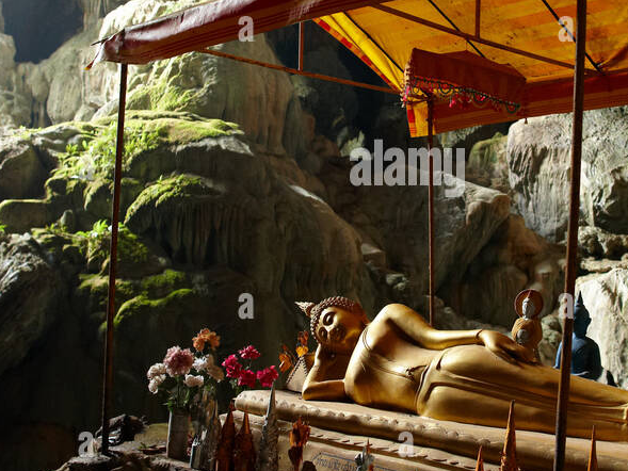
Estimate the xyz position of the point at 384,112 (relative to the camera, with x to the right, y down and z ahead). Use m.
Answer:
(1.63, -2.80, 17.89)

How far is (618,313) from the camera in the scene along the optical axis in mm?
9867

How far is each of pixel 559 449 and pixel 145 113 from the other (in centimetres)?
992

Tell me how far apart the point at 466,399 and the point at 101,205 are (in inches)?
319

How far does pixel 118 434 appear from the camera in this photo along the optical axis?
7111 mm

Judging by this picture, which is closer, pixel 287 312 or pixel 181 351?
pixel 181 351

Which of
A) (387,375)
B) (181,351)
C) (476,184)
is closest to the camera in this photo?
(387,375)

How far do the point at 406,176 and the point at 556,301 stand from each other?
3948 millimetres

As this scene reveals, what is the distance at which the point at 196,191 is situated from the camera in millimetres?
10676

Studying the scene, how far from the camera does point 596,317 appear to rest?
10.1 metres

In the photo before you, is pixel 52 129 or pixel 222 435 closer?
pixel 222 435

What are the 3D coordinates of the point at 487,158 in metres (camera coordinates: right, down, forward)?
(3.44, -1.52, 15.29)

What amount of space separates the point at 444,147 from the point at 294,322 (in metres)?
6.20

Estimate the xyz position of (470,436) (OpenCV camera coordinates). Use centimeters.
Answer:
(79, 100, 392)

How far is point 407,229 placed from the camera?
1422 centimetres

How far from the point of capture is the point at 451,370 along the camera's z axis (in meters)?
4.32

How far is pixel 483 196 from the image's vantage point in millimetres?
13199

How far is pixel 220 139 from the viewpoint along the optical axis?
1122 cm

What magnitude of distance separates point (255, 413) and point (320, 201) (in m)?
6.73

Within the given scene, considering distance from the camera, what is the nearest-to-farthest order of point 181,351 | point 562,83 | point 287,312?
point 181,351 < point 562,83 < point 287,312

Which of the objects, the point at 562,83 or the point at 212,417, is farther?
the point at 562,83

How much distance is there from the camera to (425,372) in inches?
176

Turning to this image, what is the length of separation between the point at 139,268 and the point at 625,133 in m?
8.20
